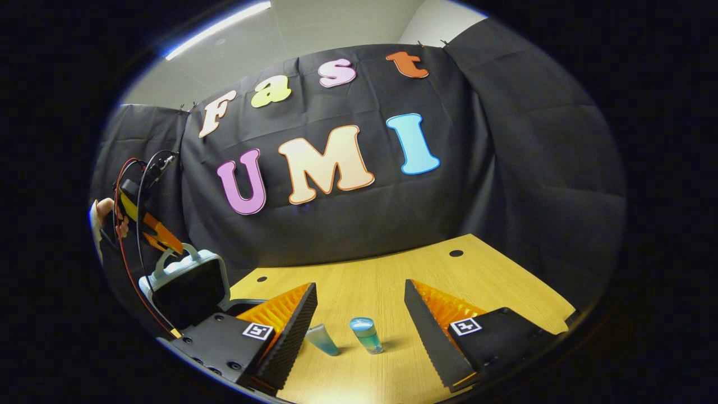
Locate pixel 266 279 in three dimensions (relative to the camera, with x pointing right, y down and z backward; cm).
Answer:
(-43.2, 38.0, -70.4)

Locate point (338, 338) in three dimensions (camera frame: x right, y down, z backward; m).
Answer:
(-0.050, 0.373, -0.337)

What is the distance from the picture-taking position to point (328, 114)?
2.282 feet

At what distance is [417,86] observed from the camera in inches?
25.89

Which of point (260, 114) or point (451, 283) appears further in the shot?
point (260, 114)

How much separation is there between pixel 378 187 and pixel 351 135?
279 millimetres

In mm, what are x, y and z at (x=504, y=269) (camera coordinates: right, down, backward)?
(473, 224, -402)

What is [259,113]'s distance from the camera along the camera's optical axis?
676 mm

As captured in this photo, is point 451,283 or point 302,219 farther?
point 302,219

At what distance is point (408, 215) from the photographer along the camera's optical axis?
2.430 ft

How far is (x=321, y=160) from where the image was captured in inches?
28.28

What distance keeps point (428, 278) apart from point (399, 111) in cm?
77.7

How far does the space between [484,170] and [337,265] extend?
874mm

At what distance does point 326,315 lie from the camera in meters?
0.439

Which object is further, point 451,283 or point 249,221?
point 249,221

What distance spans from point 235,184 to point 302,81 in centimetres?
68.4

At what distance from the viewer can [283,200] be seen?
737mm

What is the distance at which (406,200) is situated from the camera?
2.396 ft

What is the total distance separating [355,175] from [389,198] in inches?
6.85

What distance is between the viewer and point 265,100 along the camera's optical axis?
67.2 centimetres

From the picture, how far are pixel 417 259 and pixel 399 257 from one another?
84 mm
